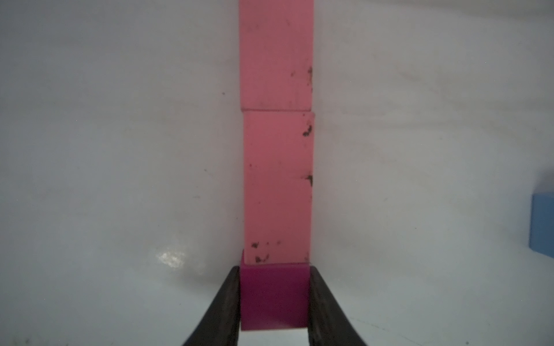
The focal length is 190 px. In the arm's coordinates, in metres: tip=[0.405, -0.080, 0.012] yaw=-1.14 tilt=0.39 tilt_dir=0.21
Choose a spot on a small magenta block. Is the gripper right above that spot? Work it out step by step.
Small magenta block: pixel (274, 295)
Going straight down, the gripper lands at: (274, 278)
Offset right in the picture ≈ -0.001 m
Offset up in the picture ≈ 0.002 m
Picture right, in the arm's axes = (cos(yaw), sin(yaw)) = (cos(-1.14), sin(-1.14)) = (0.418, -0.909)
Picture up, in the arm's axes = (-sin(yaw), cos(yaw)) = (0.909, 0.418)
Move = offset right × picture right + offset up × picture up = -0.001 × (0.418, -0.909) + 0.002 × (0.909, 0.418) = (0.001, 0.002) m
New position = tip + move = (0.405, -0.080) + (0.001, 0.002) = (0.406, -0.078) m
Distance to move = √(0.001² + 0.002²) = 0.002 m
Lined up (within 0.02 m)? 0.002 < 0.02, so yes
